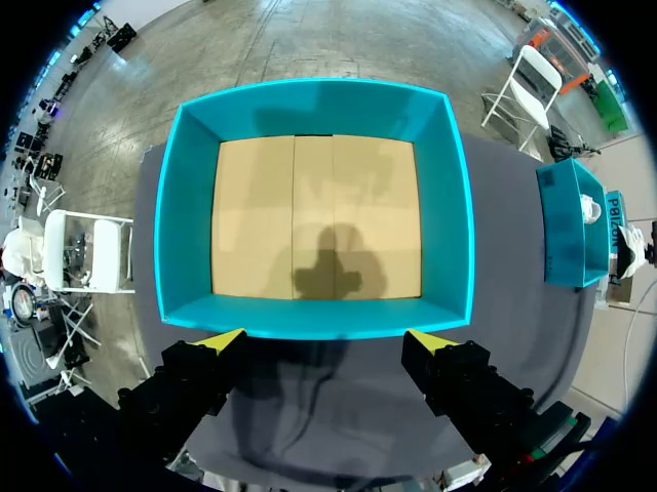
> Looking at this photo, is pixel (254, 161) or pixel (459, 126) farther from where the picture was taken?
1: pixel (254, 161)
2: pixel (459, 126)
2
> camera to pixel (225, 299) distance pls
1: 0.60 m
2: 0.30 m
2
> Say the depth of pixel (181, 325).
1: 0.42 m
2: 1.85 m
3: 0.88 m
4: 0.20 m
4
> How far does the camera sit from pixel (306, 157)?
1: 0.34 m
2: 0.63 m
1
> Range to pixel (471, 144)?
1: 0.21 m
2: 0.13 m
3: 0.34 m
3
> Pixel (426, 260) closer than 0.74 m to the lens?
1: No
2: Yes
2
